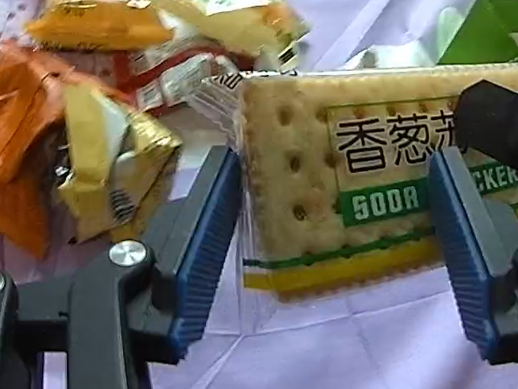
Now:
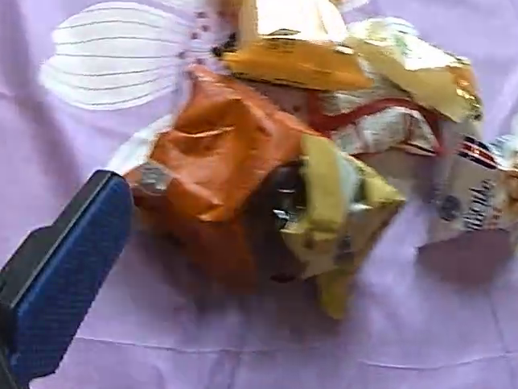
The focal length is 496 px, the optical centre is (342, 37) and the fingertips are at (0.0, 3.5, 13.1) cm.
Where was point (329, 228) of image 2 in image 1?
[92, 179]
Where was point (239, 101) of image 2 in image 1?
[25, 65]
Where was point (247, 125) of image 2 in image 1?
[30, 87]
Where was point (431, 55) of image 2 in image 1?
out of view
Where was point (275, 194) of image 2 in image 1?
[56, 152]
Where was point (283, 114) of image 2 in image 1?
[79, 76]
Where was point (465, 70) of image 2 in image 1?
[274, 7]
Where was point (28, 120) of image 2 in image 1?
out of view
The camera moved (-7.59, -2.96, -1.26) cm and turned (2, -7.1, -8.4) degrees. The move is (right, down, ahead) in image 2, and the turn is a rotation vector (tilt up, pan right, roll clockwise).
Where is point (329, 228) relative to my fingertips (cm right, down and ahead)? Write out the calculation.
In image 1: (92, 179)
Lens distortion: too large to triangulate
Depth by eye: about 18.9 cm
Right of the camera: about -0.5 cm
Down from the camera: about 7.7 cm
From the fingertips = (right, down, depth) - fingertips = (-0.5, 7.7, 18.9) - (0.0, 3.5, 13.1) = (-0.5, 4.2, 5.8) cm
Between the fingers? no
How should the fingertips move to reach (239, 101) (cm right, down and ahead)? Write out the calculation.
In image 1: (25, 65)
Lens distortion: too large to triangulate
Depth by eye: about 22.4 cm
Right of the camera: about -4.8 cm
Down from the camera: about 3.0 cm
From the fingertips = (right, down, depth) - fingertips = (-4.8, 3.0, 22.4) - (0.0, 3.5, 13.1) = (-4.8, -0.5, 9.3) cm
Between the fingers? no
